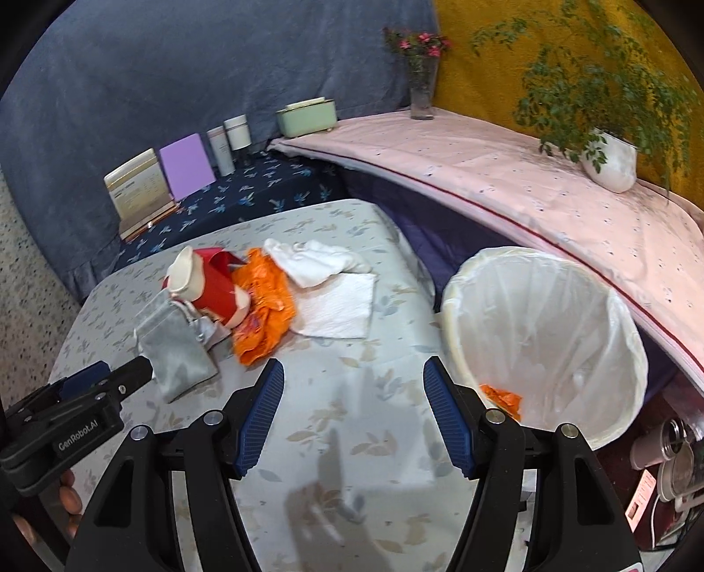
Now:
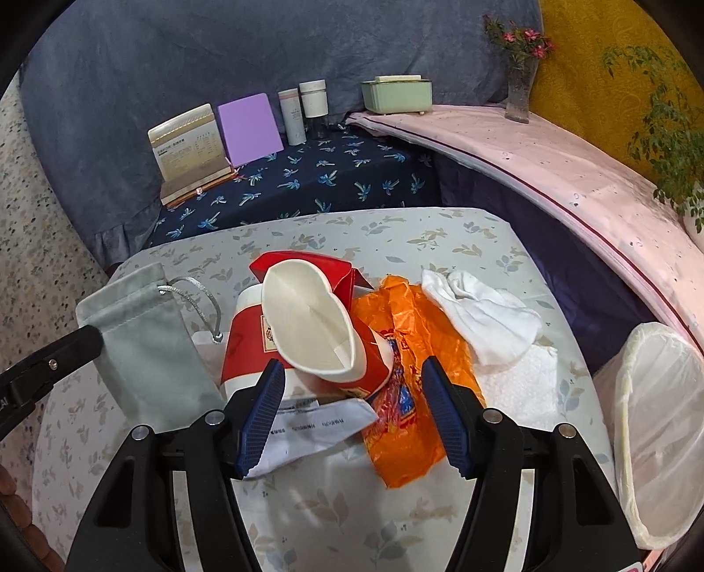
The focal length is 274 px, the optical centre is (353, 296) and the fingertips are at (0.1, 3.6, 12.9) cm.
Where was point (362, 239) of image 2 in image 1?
[254, 236]
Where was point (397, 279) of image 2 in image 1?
[254, 248]
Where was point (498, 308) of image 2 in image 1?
[318, 253]
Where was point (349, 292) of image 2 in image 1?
[226, 267]
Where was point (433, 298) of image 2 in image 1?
[267, 252]
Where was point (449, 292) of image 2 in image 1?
[282, 249]
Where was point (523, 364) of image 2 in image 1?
[343, 287]
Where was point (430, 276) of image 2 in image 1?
[270, 241]
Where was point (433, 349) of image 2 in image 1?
[275, 285]
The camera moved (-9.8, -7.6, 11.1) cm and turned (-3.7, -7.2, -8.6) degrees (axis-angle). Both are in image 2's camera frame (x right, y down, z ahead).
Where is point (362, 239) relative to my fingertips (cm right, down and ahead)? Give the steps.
In image 1: (254, 236)
Lens distortion: too large to triangulate
Estimated depth ≈ 30.4 cm
Right of the camera = (x - centre x) × depth / focal length = (362 - 353) × 30.4 / 274 = 1.0 cm
Down from the camera = (y - centre y) × depth / focal length = (239 - 296) × 30.4 / 274 = -6.3 cm
Offset = (right, down, depth) - fingertips = (1.0, -6.3, 30.4) - (0.1, 3.6, 12.9) = (0.9, -9.9, 17.5) cm
If I closed now, would that point be between the fingertips? no
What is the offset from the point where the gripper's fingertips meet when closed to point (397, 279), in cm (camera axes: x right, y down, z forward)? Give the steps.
In image 1: (254, 248)
Lens distortion: too large to triangulate
Estimated depth ≈ 19.7 cm
Right of the camera = (x - centre x) × depth / focal length = (397 - 353) × 19.7 / 274 = 3.2 cm
Down from the camera = (y - centre y) × depth / focal length = (279 - 296) × 19.7 / 274 = -1.2 cm
Offset = (right, down, depth) - fingertips = (3.2, -1.2, 19.7) - (0.1, 3.6, 12.9) = (3.1, -4.8, 6.8) cm
If I closed now, would that point be between the fingertips? no
